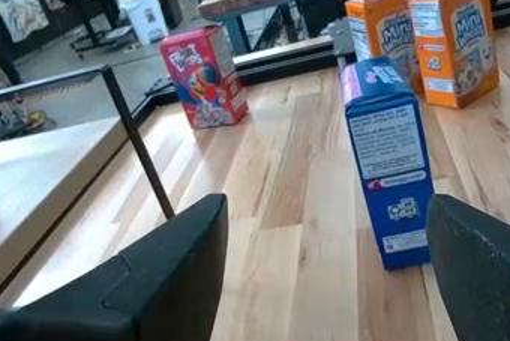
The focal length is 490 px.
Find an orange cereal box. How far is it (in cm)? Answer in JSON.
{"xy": [452, 15], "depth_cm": 47.2}
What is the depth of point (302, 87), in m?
0.69
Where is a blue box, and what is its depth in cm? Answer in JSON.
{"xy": [384, 126], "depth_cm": 28.0}
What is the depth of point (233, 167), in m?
0.53
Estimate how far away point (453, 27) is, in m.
0.48
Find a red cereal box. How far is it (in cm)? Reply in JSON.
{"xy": [198, 53], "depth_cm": 60.4}
